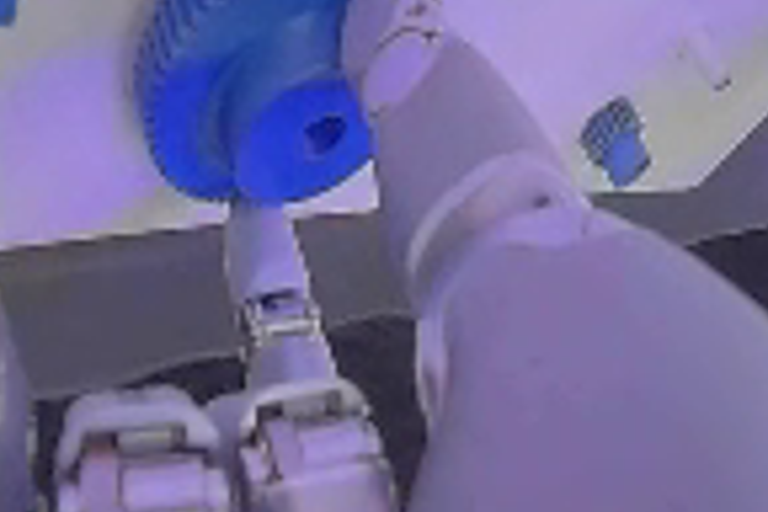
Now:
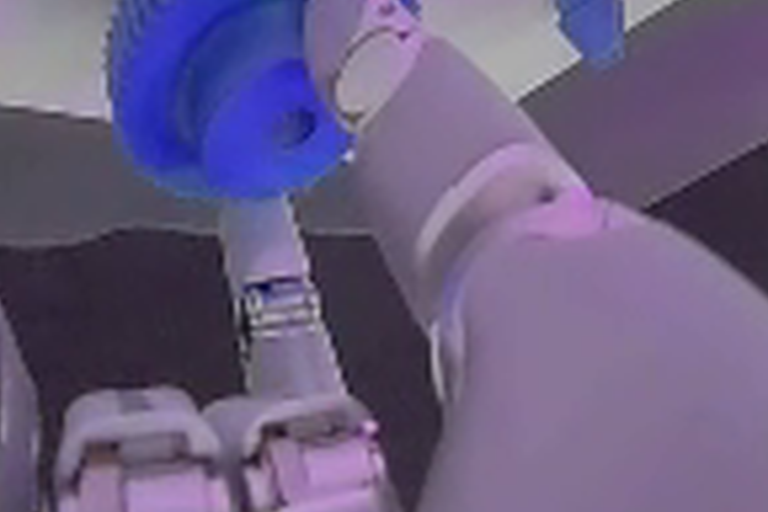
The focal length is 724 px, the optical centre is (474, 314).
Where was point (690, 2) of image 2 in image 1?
out of view
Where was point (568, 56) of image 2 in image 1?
out of view
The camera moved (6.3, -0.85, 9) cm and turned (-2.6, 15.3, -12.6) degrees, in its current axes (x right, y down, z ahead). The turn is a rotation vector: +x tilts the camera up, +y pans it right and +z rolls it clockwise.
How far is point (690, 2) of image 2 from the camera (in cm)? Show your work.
In image 1: out of view, so can't triangulate
Depth by eye ≈ 26.9 cm
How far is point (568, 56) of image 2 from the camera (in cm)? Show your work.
In image 1: out of view, so can't triangulate
Depth by eye ≈ 27.4 cm
